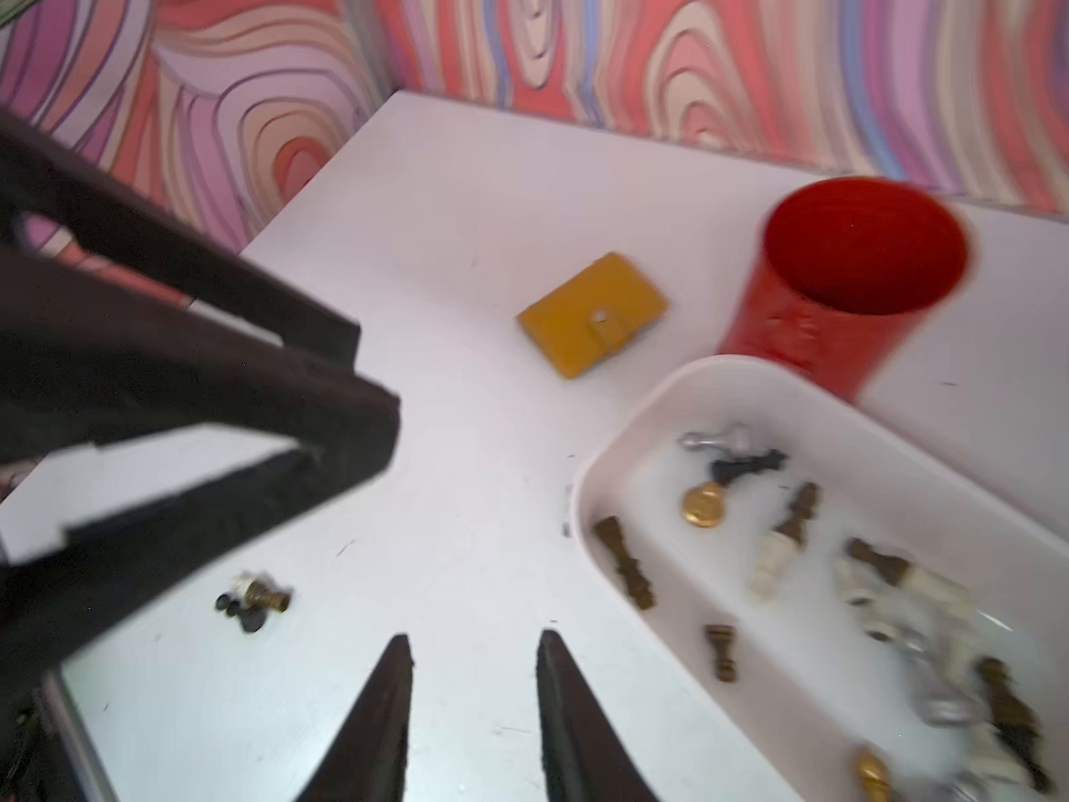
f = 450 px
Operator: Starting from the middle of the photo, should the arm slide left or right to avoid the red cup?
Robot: left
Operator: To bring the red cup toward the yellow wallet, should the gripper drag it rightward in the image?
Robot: no
